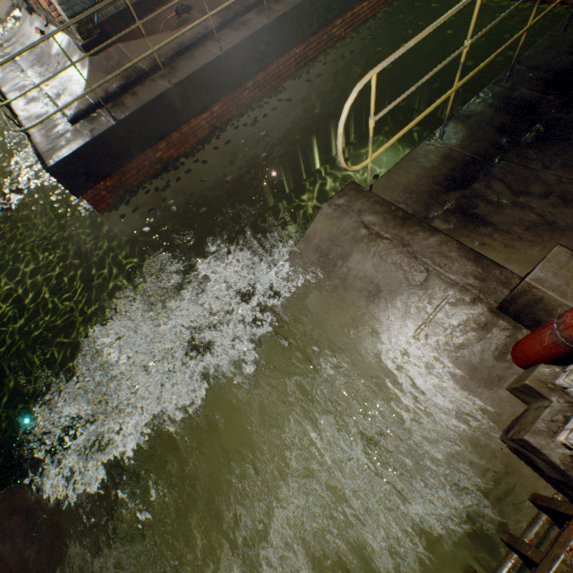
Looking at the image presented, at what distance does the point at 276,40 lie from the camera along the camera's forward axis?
20.3 feet

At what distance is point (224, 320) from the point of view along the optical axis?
860 cm

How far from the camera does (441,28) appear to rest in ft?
25.9

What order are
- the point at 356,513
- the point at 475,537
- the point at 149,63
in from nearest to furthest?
the point at 475,537 → the point at 356,513 → the point at 149,63

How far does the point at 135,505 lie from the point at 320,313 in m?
2.20

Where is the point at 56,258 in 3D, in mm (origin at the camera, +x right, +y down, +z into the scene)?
(-9631, -1183, 12016)

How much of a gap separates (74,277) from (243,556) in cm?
1227

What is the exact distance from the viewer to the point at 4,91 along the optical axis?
721cm

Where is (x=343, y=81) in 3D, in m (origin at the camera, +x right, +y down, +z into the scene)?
(1.61, -5.83, 8.12)

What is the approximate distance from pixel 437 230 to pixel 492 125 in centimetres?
191

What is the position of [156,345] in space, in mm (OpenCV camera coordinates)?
(-3961, 1783, 8711)

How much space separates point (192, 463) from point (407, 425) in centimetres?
193

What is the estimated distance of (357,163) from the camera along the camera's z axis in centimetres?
998

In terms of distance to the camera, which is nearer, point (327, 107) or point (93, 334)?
point (327, 107)

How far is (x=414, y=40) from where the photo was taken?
212cm

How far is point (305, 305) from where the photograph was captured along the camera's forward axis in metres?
2.81

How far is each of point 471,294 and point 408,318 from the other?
0.49 m

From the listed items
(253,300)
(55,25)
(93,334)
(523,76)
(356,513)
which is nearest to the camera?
(356,513)

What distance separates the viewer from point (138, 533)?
223 cm

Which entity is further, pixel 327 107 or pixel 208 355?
pixel 327 107

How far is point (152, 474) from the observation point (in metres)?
2.62

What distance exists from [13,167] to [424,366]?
913 inches
